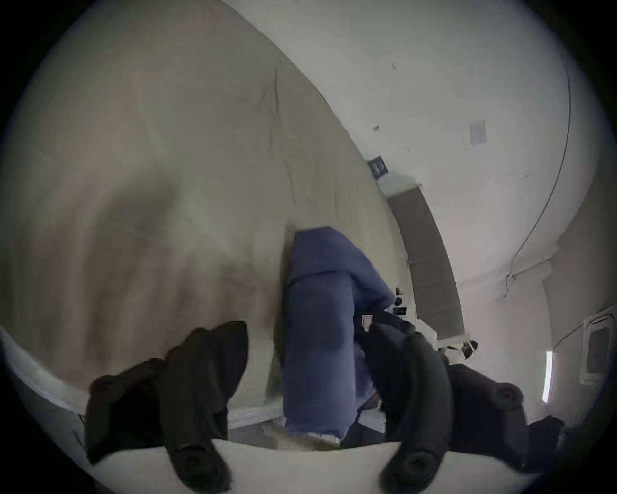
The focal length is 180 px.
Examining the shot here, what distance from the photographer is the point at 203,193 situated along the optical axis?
113mm

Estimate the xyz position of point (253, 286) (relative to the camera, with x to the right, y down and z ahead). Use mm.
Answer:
(-42, 30, 133)

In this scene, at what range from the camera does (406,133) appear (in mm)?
954

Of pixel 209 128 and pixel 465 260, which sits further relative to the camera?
pixel 465 260

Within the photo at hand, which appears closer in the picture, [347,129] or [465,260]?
[347,129]

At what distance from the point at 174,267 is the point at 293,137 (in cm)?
25.8

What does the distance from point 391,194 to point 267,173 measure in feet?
4.684

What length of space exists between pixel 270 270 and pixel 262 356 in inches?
2.76

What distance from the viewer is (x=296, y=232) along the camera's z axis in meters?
0.194

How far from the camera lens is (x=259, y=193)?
0.533 ft

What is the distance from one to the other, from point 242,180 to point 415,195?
1.442 metres

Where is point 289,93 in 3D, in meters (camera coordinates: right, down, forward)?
(-0.043, -0.346, 0.314)

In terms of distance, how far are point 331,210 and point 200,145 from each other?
0.723ft

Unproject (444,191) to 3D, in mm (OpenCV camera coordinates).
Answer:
(1256, -525, 1341)

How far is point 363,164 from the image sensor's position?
3.023 feet

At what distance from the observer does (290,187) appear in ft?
0.691

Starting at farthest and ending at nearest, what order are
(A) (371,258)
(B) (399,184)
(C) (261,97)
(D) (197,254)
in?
1. (B) (399,184)
2. (A) (371,258)
3. (C) (261,97)
4. (D) (197,254)

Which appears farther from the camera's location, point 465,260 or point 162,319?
point 465,260

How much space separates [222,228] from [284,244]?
67 mm

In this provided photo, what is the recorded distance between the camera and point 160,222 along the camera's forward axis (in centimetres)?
8.3

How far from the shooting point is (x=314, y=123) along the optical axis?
1.248ft

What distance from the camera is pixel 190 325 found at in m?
0.085

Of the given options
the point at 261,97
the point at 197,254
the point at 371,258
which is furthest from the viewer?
the point at 371,258
